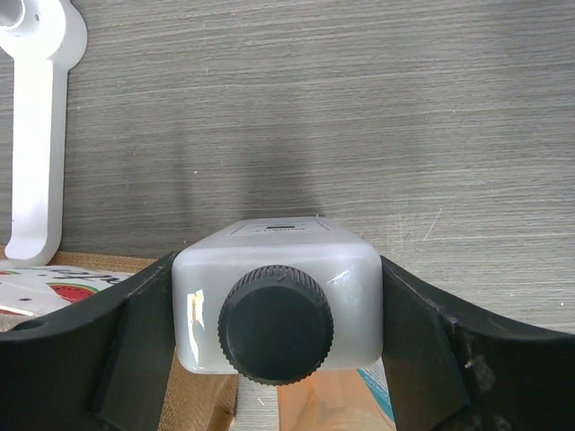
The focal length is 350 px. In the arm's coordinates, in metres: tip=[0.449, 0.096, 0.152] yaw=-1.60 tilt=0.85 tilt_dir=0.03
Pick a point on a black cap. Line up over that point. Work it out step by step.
Black cap: pixel (276, 322)
Spot straight below the gripper: (277, 261)
Error right in the picture ≈ 0.003 m
Error up in the picture ≈ -0.010 m
Picture right, in the arm's axes = (cos(yaw), sin(yaw)) = (cos(-1.60), sin(-1.60)) = (-0.029, -1.000)
Picture up, in the arm's axes = (-sin(yaw), cos(yaw)) = (1.000, -0.029)
Move = error right × picture right + error up × picture up = 0.003 × (-0.029, -1.000) + (-0.010) × (1.000, -0.029) = (-0.010, -0.003) m
Goal = tip + move = (0.449, 0.096) + (-0.010, -0.003) = (0.439, 0.093) m
Distance to move = √((-0.010)² + (-0.003)²) = 0.010 m
Lined up before moving (within 0.02 m)? 0.010 < 0.02, so yes
